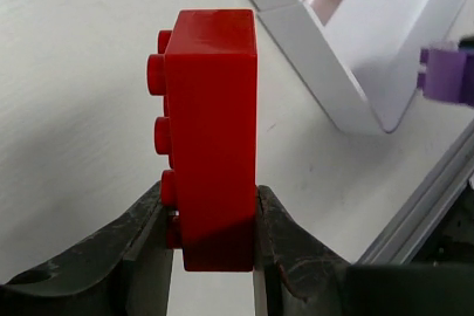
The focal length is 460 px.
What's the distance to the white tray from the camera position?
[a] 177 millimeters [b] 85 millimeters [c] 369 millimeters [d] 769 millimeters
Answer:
[c] 369 millimeters
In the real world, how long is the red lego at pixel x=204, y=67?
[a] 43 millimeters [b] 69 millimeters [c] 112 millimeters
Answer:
[b] 69 millimeters
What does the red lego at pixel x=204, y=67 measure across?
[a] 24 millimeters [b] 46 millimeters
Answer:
[a] 24 millimeters
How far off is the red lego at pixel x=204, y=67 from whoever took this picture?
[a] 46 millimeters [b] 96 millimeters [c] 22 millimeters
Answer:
[b] 96 millimeters
